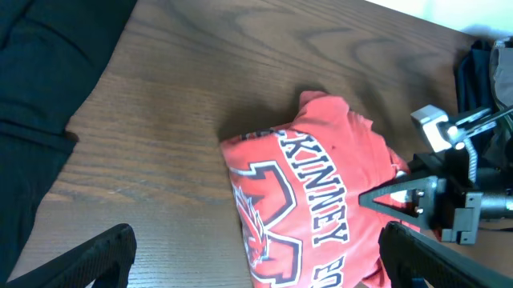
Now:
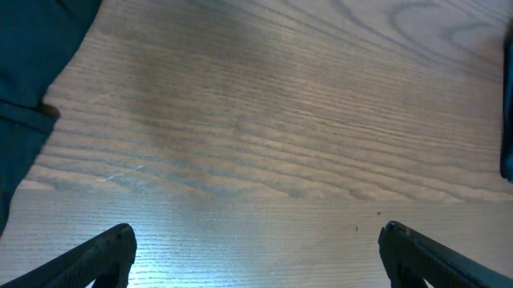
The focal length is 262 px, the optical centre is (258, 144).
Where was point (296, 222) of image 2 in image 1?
hidden
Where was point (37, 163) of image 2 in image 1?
[59, 179]
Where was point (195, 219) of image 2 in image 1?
[190, 225]
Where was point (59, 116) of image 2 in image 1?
[78, 140]
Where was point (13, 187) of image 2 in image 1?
[40, 197]
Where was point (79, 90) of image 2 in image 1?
[94, 120]
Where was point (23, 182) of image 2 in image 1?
[48, 194]
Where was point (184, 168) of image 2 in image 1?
[180, 181]
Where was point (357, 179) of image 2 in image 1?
hidden
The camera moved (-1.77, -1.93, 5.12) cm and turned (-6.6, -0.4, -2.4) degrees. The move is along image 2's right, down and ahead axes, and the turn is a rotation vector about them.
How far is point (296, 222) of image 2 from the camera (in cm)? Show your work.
In image 1: hidden, so can't triangulate
Depth by eye ≈ 29.3 cm
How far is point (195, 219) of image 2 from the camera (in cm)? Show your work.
In image 1: (190, 225)
Lens distortion: small
Without the rotation = (190, 225) rotated by (6.6, 0.4, 2.4) degrees = (191, 190)
Parallax in y = 190 − 219 = -29 px
Pixels from centre = 190 − 144 = 46 px
Depth = (focal length × move down − pixels from centre × move ahead) ÷ parallax = (262 × (-1.93) − 46 × 5.12) ÷ (-29) = (-505.66 − 235.52) ÷ (-29) = -741.18 ÷ (-29) = 25.6 cm
